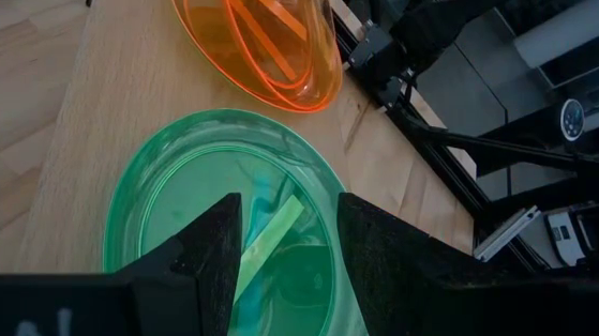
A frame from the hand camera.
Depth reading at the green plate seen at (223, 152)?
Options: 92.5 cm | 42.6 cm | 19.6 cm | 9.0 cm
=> 19.6 cm
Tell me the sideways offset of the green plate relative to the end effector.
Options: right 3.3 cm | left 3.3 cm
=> left 3.3 cm
